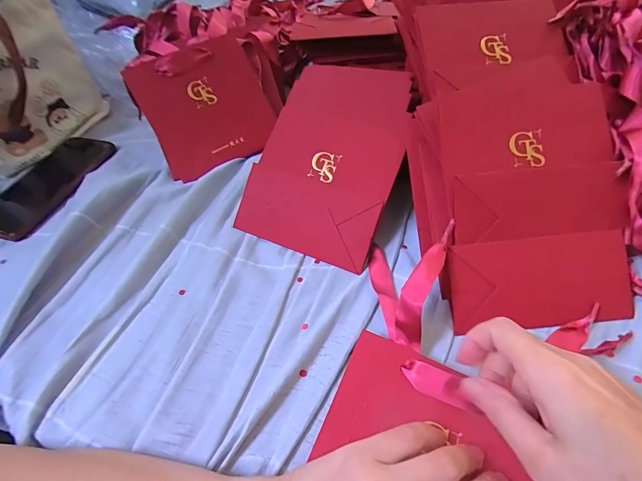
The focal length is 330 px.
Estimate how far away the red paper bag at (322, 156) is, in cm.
34.4
